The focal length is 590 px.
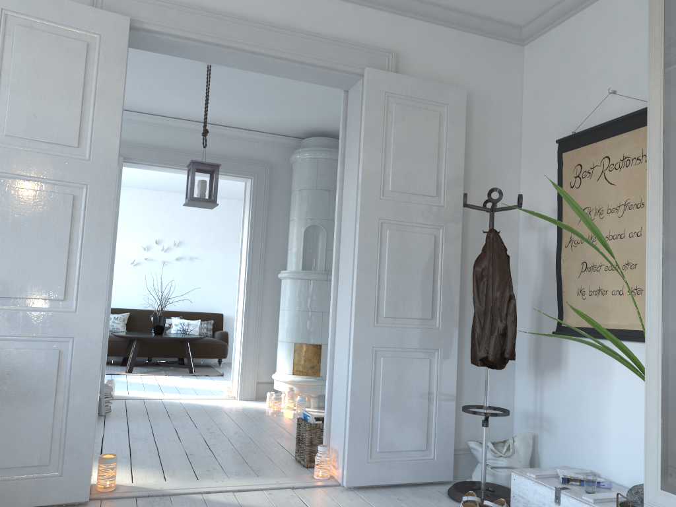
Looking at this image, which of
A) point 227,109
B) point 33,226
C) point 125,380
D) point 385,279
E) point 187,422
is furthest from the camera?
point 125,380

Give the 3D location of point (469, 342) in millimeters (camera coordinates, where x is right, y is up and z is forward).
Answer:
(796, -478, 3557)

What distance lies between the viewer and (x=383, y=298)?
329 centimetres

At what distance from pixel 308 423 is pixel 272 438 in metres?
0.85

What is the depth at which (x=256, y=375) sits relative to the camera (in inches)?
239

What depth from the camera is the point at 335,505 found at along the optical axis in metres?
2.90

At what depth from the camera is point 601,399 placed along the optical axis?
3007mm

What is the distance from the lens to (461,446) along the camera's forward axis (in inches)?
138

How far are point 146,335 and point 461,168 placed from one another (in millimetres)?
5929

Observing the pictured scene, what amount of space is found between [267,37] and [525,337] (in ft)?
7.59

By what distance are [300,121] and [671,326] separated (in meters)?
3.70

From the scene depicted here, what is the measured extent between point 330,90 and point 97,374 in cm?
314

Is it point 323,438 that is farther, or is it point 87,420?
point 323,438

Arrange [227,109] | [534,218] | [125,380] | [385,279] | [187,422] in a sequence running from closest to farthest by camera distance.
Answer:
[385,279]
[534,218]
[187,422]
[227,109]
[125,380]

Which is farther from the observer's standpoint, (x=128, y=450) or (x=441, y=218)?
(x=128, y=450)

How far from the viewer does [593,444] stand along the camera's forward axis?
119 inches

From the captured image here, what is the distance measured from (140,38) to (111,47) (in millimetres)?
248

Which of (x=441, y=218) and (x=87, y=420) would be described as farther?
(x=441, y=218)

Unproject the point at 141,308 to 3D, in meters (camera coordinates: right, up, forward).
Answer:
(-3.20, -0.72, 9.54)

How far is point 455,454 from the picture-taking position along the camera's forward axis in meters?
3.46

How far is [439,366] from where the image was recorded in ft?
11.1

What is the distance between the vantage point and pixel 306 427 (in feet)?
11.8

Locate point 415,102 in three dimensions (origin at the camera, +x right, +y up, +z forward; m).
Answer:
(0.46, 0.95, 3.43)
